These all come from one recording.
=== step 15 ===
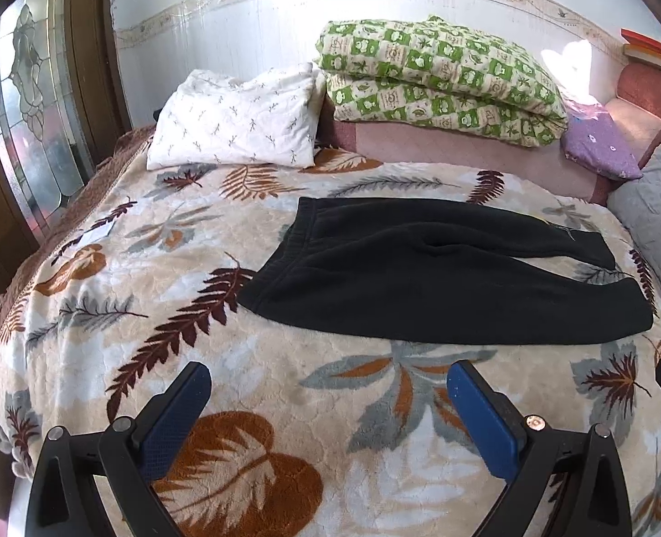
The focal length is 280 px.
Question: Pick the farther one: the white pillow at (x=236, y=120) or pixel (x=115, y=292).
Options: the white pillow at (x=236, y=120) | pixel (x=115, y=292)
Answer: the white pillow at (x=236, y=120)

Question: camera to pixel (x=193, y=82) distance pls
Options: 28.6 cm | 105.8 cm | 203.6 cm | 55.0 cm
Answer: 55.0 cm

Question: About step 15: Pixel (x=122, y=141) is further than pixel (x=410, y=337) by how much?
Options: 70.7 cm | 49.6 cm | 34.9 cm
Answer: 34.9 cm

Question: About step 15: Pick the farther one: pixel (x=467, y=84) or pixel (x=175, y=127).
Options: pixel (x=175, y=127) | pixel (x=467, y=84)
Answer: pixel (x=175, y=127)

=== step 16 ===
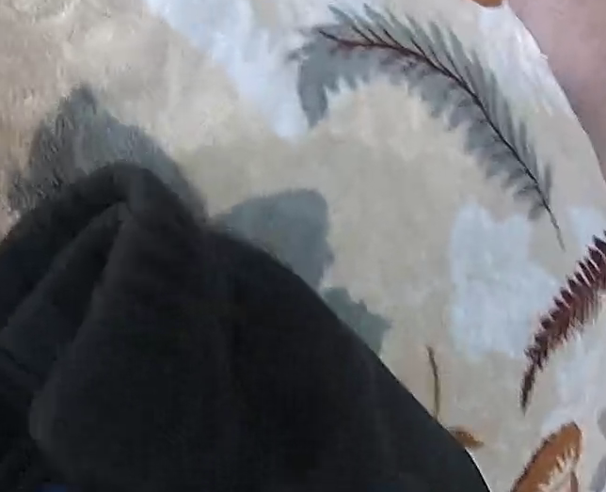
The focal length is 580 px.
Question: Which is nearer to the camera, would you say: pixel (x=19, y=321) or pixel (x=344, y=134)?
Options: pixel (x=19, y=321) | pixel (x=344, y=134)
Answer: pixel (x=19, y=321)

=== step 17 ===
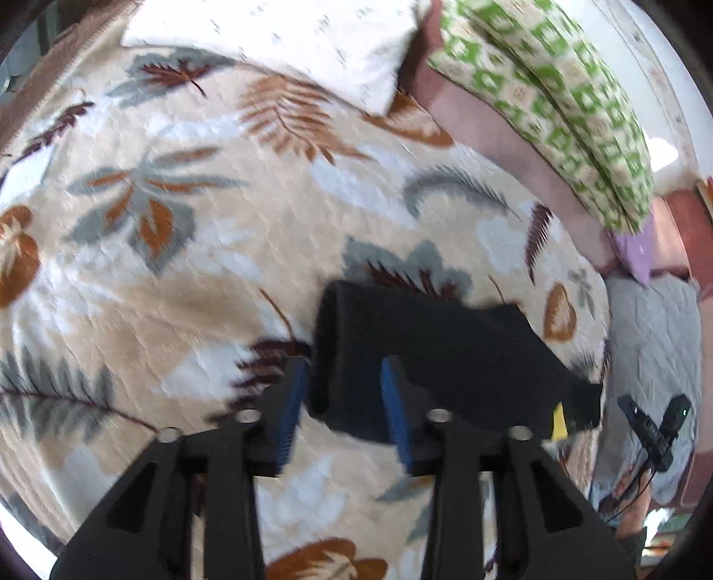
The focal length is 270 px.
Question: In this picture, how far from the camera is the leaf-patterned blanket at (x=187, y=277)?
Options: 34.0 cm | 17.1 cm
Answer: 17.1 cm

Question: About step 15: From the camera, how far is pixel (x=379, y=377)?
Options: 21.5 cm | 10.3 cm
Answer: 21.5 cm

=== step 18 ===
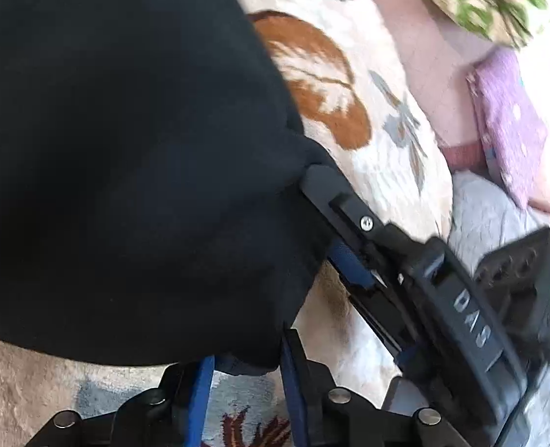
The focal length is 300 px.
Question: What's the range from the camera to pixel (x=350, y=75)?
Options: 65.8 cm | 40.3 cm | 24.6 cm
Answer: 24.6 cm

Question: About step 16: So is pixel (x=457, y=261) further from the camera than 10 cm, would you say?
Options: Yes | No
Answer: Yes

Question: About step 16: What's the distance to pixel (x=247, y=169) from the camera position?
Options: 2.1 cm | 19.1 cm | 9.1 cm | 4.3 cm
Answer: 19.1 cm

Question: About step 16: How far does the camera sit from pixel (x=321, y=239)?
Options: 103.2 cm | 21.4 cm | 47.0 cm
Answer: 21.4 cm

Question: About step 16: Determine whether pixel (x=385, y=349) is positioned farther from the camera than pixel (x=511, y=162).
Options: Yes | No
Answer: No

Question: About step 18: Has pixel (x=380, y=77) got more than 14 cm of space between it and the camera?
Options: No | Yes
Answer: Yes

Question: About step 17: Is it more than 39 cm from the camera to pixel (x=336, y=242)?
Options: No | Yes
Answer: No

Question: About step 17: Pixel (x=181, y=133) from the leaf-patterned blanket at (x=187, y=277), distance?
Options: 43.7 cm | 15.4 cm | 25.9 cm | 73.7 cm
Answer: 15.4 cm

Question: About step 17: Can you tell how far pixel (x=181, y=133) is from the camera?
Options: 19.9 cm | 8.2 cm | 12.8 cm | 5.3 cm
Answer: 19.9 cm

